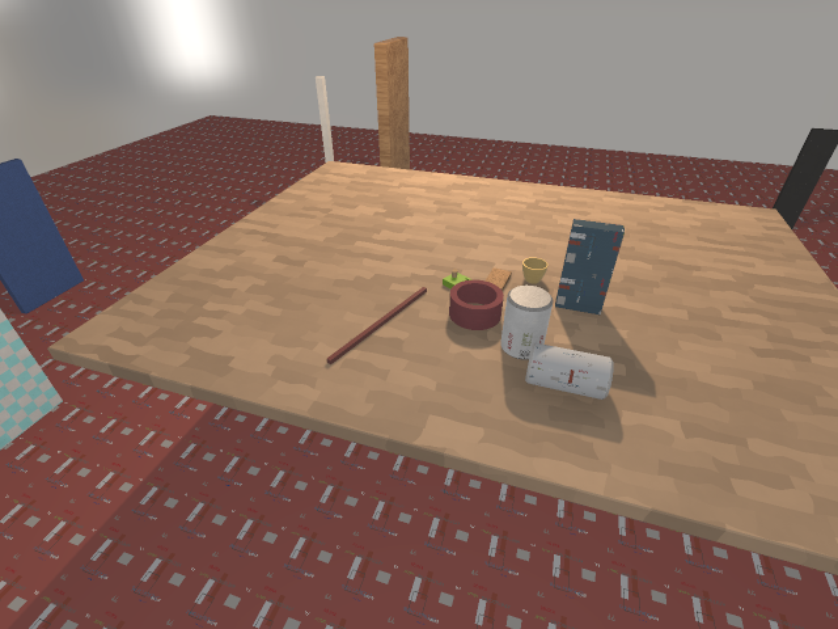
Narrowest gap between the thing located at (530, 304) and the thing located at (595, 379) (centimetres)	1 centimeter
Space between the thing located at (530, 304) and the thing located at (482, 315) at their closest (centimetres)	4 centimeters
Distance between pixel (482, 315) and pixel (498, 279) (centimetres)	17 centimeters
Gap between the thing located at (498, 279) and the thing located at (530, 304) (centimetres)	14 centimeters
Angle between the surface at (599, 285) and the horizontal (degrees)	90 deg
